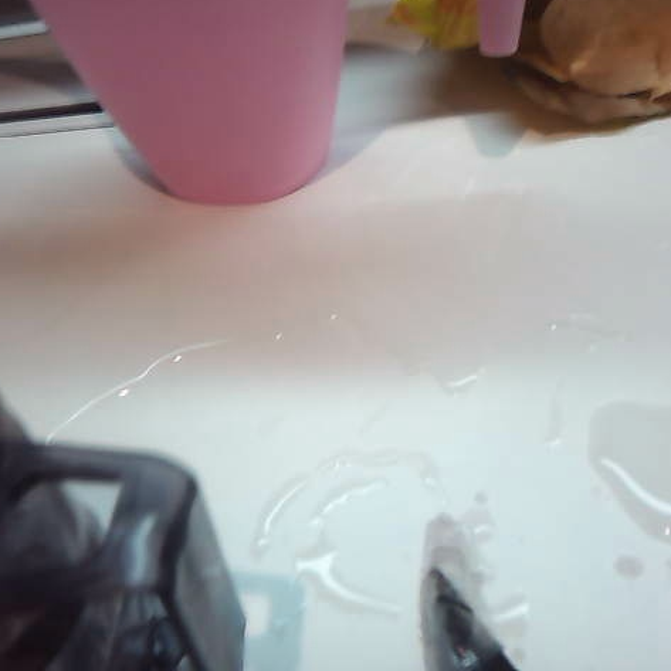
Prompt: What's the range from the camera to the cup at (219, 81), in cm? Roughly is fine.
Response: 23 cm

Prompt: The cup at (219, 81) is the target. How far do I shift sideways and vertically to align, in cm? Roughly is fine.
Response: 3 cm left / 4 cm up

